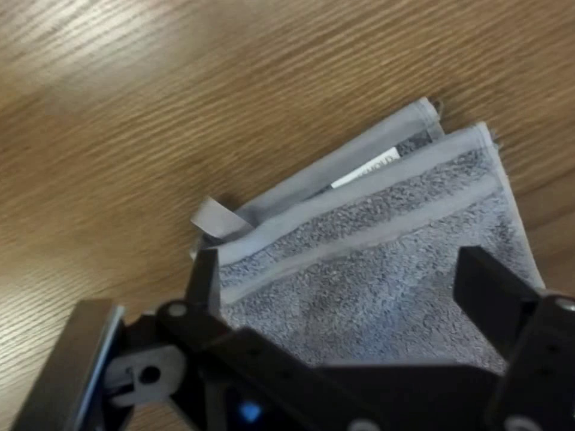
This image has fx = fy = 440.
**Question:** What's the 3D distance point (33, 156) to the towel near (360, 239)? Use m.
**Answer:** 0.20

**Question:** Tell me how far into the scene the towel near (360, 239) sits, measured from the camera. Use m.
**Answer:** 0.25

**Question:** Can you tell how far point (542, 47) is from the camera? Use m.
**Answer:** 0.24

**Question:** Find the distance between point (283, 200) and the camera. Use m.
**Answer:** 0.26

